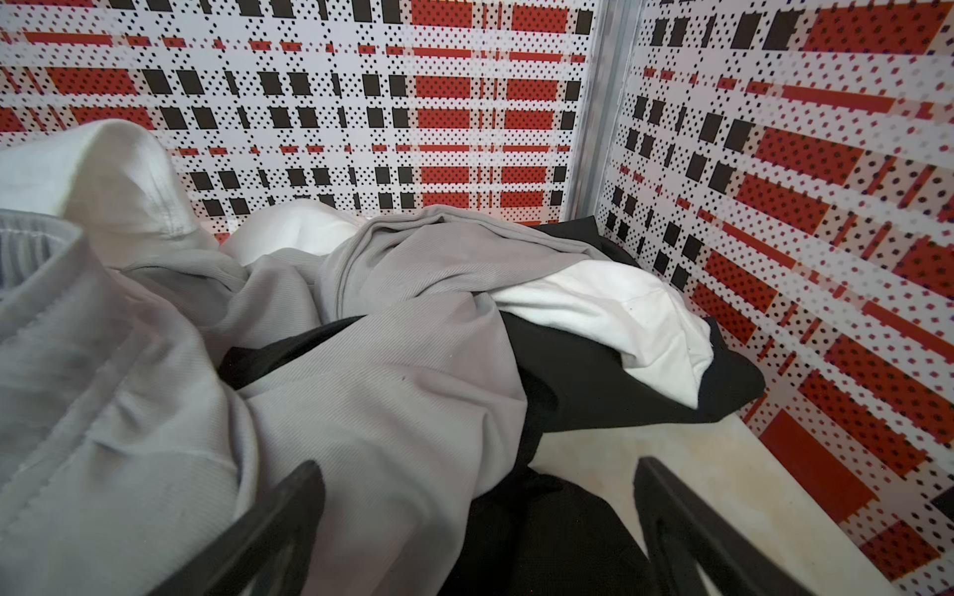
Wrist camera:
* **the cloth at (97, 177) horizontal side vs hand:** left
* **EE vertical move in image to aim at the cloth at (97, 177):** up
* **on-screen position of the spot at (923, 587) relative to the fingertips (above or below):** below
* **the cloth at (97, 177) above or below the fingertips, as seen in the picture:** above
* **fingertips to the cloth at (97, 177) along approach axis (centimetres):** 11
